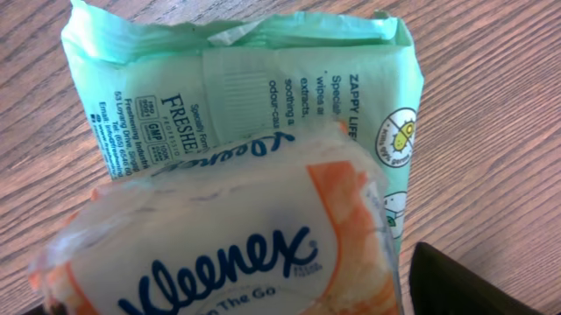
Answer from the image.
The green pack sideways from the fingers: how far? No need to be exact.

Best guess: 5 cm left.

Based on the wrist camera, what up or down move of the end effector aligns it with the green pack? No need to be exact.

Just 4 cm up.

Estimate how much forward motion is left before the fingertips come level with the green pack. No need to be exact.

That'd be 7 cm.

